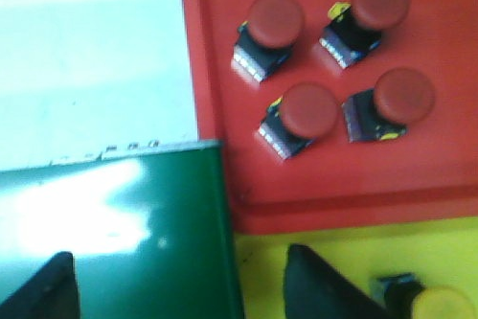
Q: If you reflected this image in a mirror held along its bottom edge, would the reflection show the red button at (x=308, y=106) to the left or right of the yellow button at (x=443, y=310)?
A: left
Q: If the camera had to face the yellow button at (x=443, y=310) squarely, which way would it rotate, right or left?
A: right
